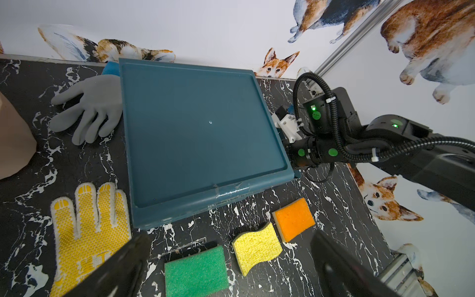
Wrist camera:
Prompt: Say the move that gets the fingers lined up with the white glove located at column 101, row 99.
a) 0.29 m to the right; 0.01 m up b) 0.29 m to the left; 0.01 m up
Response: b

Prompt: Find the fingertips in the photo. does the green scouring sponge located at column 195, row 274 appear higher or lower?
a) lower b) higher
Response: a

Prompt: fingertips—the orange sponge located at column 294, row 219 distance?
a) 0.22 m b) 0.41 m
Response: b

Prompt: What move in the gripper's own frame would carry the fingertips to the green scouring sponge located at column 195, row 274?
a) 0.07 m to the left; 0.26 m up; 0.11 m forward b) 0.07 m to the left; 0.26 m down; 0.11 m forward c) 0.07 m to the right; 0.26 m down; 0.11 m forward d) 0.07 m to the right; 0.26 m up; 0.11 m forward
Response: b

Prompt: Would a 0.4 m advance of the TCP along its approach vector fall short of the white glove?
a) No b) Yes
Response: a

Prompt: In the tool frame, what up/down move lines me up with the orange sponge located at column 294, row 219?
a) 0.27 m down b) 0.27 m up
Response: a

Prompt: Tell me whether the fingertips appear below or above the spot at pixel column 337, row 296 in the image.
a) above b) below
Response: a

